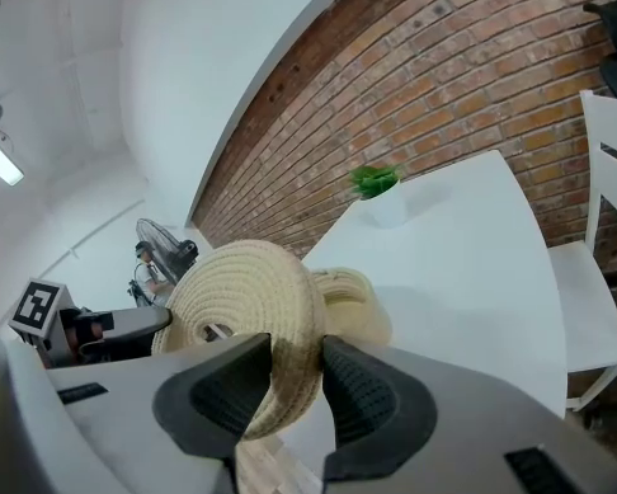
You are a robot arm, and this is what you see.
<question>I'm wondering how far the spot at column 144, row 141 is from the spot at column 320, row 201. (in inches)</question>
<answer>Straight line: 88.9 in.</answer>
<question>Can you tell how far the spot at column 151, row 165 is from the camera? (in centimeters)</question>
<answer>Estimated at 186.7 cm.</answer>
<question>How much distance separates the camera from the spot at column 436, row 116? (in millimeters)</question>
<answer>It's about 500 mm away.</answer>
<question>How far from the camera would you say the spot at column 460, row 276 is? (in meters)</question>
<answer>The spot at column 460, row 276 sits about 0.240 m away.</answer>
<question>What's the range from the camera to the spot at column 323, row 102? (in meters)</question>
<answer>It's about 0.672 m away.</answer>
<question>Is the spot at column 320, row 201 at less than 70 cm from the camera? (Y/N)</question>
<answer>N</answer>
